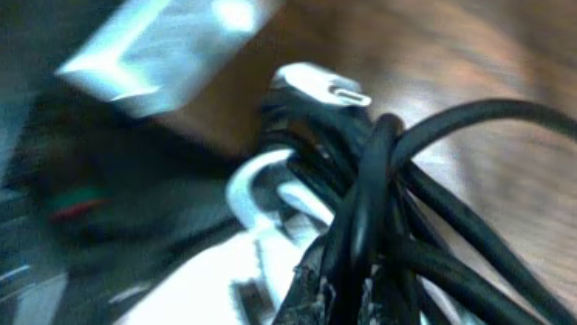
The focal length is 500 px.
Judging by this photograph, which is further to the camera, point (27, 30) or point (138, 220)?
point (138, 220)

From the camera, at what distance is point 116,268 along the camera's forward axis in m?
0.124

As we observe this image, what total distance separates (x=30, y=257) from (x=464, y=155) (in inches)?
5.58

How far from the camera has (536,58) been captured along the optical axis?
0.167 metres

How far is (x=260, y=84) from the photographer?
0.675 feet

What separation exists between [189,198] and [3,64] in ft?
0.214

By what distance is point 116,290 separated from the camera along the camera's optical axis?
0.403 ft

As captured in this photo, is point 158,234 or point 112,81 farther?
point 158,234

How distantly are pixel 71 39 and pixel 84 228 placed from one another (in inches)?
1.73

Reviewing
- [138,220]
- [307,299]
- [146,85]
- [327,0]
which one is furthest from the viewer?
[327,0]

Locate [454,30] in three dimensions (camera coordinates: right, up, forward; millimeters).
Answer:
(60, 48, 175)

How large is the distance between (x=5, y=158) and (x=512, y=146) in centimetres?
15.6

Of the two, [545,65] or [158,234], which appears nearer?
[158,234]

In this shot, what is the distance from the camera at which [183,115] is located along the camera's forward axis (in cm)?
22.1

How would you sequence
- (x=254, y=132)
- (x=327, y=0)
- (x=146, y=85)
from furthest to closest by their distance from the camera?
(x=254, y=132) → (x=327, y=0) → (x=146, y=85)

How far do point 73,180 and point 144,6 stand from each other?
0.161ft

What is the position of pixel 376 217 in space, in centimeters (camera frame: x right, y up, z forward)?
(1.8, -1.1, 10.0)

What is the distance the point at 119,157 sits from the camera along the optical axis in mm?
136

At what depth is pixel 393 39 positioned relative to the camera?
7.20 inches

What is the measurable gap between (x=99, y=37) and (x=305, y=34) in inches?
4.22

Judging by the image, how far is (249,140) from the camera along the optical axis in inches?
8.40

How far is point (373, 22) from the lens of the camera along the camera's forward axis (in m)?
0.184

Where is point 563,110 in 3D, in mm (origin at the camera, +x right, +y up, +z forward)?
(97, 18, 168)
